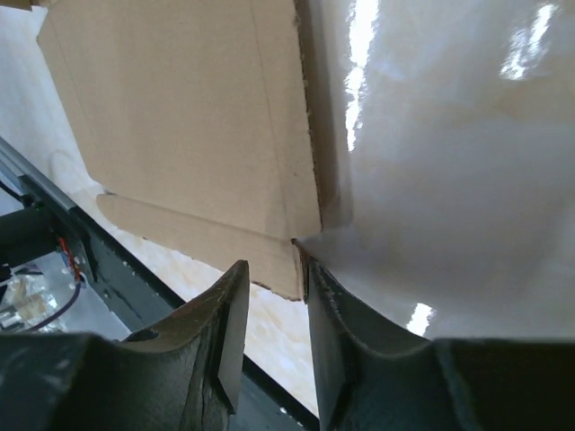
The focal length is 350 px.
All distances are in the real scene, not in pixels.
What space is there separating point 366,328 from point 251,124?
0.317ft

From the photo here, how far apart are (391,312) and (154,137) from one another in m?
0.158

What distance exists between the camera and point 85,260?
0.401 metres

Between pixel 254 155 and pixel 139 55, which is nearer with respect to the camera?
pixel 254 155

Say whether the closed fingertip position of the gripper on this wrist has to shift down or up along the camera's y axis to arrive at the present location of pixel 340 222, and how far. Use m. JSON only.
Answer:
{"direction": "up", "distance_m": 0.019}

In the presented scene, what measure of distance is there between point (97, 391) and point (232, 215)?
15.0 centimetres

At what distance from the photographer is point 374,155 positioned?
114mm

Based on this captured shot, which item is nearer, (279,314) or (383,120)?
(383,120)

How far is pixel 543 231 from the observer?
90 mm

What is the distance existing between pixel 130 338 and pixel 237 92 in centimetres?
10.5

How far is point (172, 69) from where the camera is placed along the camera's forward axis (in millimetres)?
167

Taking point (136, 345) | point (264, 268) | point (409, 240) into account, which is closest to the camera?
point (136, 345)

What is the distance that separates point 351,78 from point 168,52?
10.0 centimetres

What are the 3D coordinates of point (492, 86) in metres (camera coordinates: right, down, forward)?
(0.050, -0.032, 0.085)

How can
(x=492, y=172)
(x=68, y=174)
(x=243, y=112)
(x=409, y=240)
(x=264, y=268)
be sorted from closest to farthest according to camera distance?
(x=492, y=172)
(x=409, y=240)
(x=243, y=112)
(x=264, y=268)
(x=68, y=174)

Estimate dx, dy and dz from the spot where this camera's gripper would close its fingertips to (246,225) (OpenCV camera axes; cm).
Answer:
(-1.7, -1.6, 2.7)

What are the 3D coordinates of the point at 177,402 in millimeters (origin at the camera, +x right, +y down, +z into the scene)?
(-17, 29, 54)

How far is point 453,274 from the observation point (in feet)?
0.368

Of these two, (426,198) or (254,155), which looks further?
(254,155)

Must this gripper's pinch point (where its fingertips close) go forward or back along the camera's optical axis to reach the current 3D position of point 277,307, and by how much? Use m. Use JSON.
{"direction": "forward", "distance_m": 0.040}

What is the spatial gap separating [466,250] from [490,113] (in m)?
0.040

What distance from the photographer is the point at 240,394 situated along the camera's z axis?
0.876 feet

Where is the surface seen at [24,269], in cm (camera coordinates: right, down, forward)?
(-54.6, 10.7, 72.4)

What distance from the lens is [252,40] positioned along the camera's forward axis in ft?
0.420

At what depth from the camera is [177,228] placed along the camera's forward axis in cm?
22.7

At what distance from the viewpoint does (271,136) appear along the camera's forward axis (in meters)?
0.139

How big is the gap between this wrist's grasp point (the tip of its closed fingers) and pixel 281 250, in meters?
0.015
